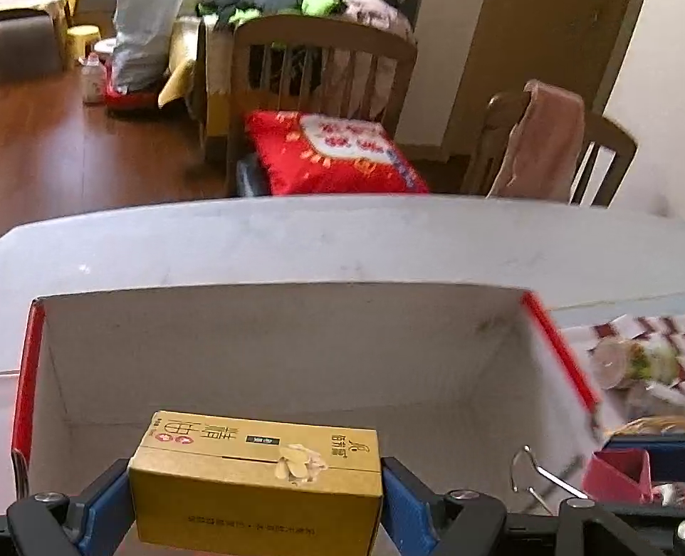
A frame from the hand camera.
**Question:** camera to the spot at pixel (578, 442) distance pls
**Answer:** 262 millimetres.

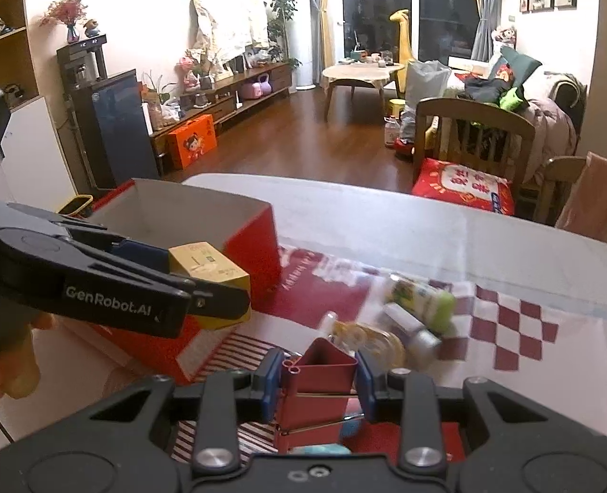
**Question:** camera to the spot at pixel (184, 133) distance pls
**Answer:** 2610 millimetres.

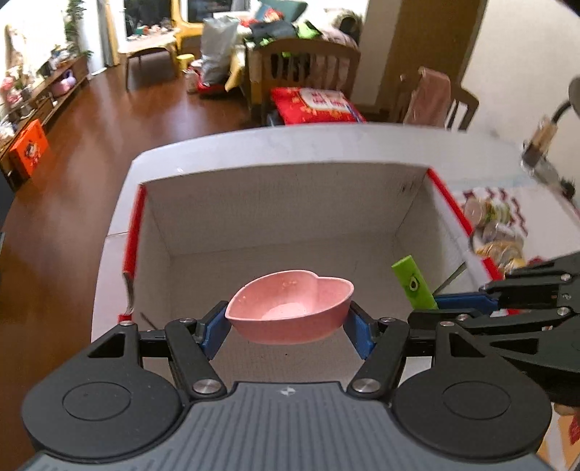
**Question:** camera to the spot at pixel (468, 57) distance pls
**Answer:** 1722 millimetres.

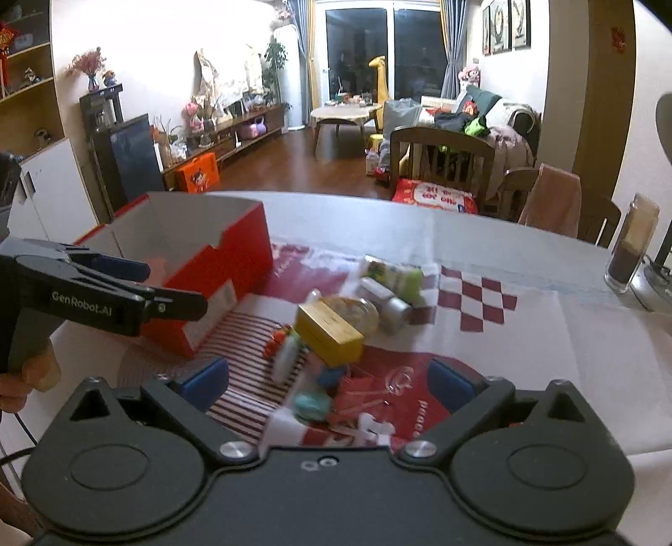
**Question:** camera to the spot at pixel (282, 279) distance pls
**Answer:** 457 millimetres.

